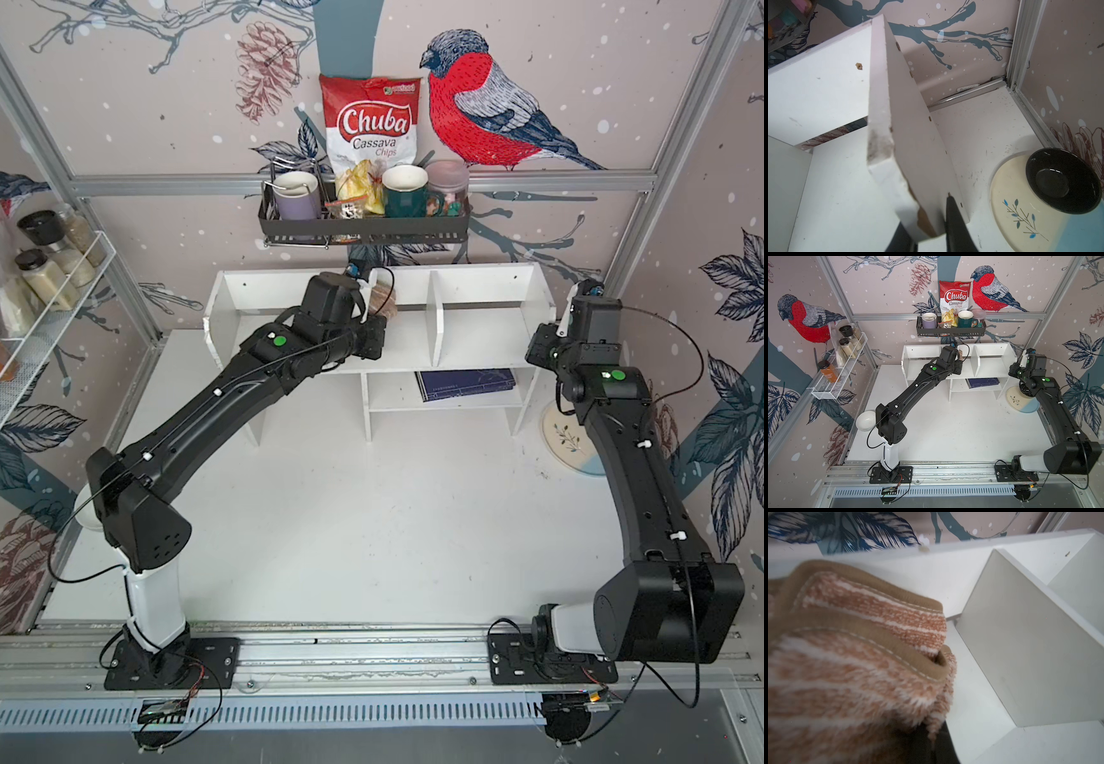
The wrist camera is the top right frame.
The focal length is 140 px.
depth of the small brown crumb located at (x=858, y=65) (cm): 13.0
the small brown crumb located at (x=858, y=65) distance from the black bowl located at (x=1062, y=181) (cm): 42.3
pixel (x=945, y=81) range from camera (cm): 52.6
Euclidean distance pixel (x=872, y=8) to pixel (x=791, y=24) (cm): 18.3
nearer the camera, the black bowl located at (x=1062, y=181) or pixel (x=791, y=24): pixel (x=791, y=24)
pixel (x=945, y=81)–pixel (x=1094, y=63) distance (cm): 36.5
depth of pixel (x=900, y=223) (cm): 6.8
